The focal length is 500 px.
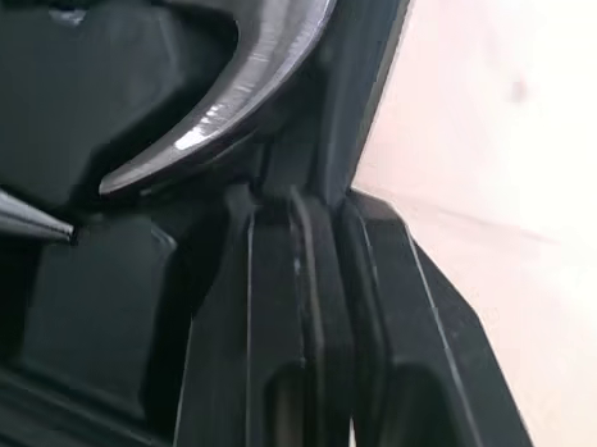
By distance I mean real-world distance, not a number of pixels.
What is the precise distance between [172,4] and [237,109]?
24 millimetres

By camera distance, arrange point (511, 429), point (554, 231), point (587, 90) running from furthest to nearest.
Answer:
1. point (587, 90)
2. point (554, 231)
3. point (511, 429)

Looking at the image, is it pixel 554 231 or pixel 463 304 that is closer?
pixel 463 304

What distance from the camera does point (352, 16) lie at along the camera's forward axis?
0.086 m

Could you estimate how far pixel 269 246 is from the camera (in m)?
0.070

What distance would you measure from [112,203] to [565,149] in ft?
0.660

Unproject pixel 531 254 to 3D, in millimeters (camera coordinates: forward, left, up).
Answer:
(192, -87, -11)

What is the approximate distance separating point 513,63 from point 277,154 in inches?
8.15

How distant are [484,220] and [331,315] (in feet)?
0.509

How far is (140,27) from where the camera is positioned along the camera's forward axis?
8.9 centimetres

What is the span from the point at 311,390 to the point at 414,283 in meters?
0.019

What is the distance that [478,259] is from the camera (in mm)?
192

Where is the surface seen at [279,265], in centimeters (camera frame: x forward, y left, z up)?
(6.7, 0.3, -0.6)

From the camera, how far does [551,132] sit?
22.8 cm

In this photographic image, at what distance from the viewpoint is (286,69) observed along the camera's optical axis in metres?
0.087

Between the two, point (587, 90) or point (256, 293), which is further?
point (587, 90)

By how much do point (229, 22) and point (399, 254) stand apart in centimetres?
5.3

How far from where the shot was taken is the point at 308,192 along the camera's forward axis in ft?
0.281

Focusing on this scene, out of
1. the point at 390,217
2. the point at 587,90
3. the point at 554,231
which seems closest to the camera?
the point at 390,217

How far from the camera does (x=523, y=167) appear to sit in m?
0.216

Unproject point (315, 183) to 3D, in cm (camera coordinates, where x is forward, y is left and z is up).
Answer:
(8.6, -0.3, 0.7)

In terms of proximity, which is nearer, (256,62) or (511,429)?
(511,429)

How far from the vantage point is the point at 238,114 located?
8.8 centimetres
